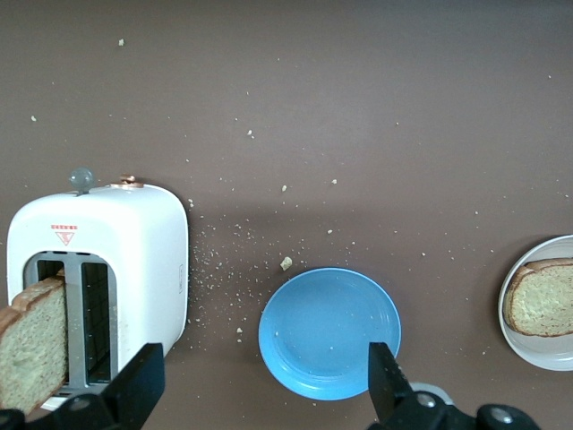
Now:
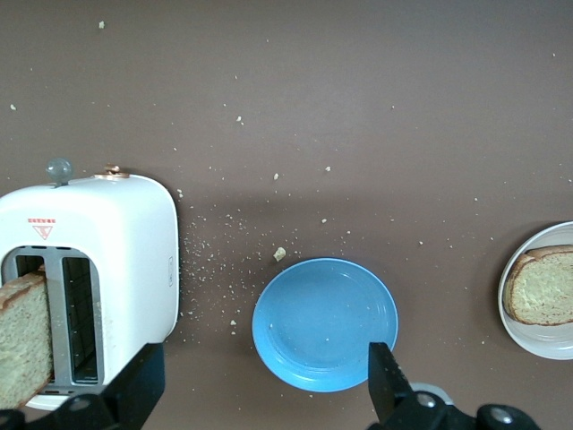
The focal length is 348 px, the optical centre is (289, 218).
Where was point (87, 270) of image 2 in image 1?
[104, 275]
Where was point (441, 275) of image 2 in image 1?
[443, 286]
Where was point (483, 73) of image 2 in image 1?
[482, 92]
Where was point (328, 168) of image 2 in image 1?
[334, 181]
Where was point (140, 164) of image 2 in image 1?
[153, 174]
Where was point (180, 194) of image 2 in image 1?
[191, 204]
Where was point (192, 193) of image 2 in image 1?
[202, 202]
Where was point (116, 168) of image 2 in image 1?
[132, 178]
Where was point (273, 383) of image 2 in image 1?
[277, 391]
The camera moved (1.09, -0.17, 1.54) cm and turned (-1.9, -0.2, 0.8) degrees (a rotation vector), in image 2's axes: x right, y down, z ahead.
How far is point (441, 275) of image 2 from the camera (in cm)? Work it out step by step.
Match in image 1: (443, 286)
Lens distortion: small
Without the rotation = (443, 286) rotated by (1.9, 0.2, -0.8) degrees = (444, 272)
Disparity in x = 444 - 441 = 3 px, too small to triangulate
Estimated depth: about 48.4 cm
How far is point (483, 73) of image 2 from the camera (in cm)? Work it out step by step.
Match in image 1: (482, 92)
Lens distortion: small
Without the rotation = (482, 92) rotated by (1.9, 0.2, -0.8) degrees = (484, 76)
Disparity in y = 76 - 73 = 3 px, too small to triangulate
Estimated depth: about 43.3 cm
